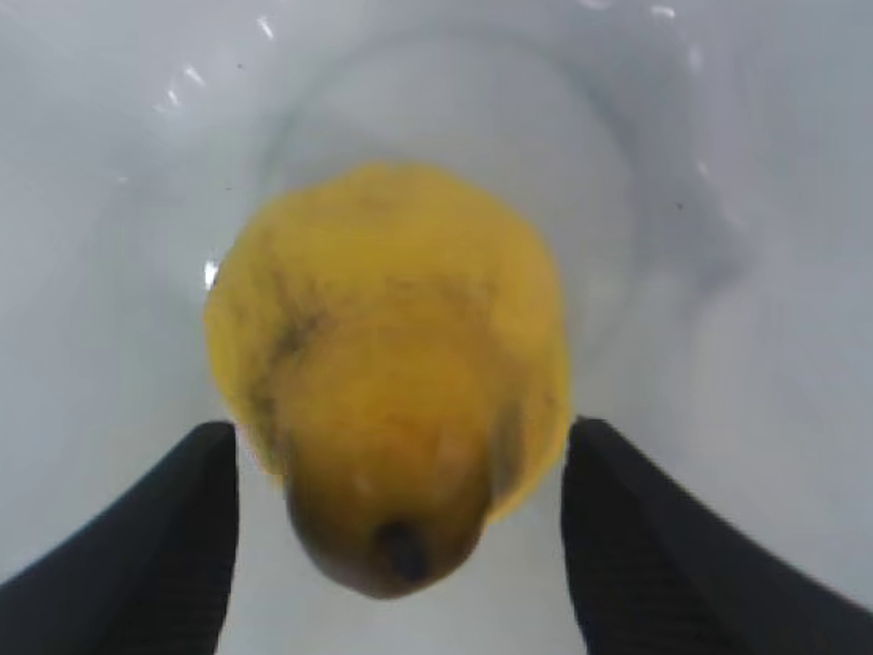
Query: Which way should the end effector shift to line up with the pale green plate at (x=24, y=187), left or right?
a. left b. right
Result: a
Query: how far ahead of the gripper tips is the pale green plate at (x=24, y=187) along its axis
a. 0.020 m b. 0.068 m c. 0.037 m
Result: b
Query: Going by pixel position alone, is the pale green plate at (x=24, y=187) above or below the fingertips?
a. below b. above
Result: b
